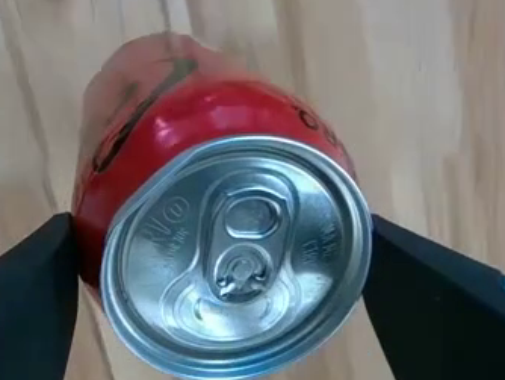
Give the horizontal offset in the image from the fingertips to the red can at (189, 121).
The side-to-side move that centers the gripper on the red can at (189, 121) is 0.9 cm to the left.
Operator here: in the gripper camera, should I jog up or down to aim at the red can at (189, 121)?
Per the wrist feed, pointing the jaws at the red can at (189, 121) needs a move up.
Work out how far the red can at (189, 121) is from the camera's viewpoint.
The distance from the camera to the red can at (189, 121) is 8.6 cm.
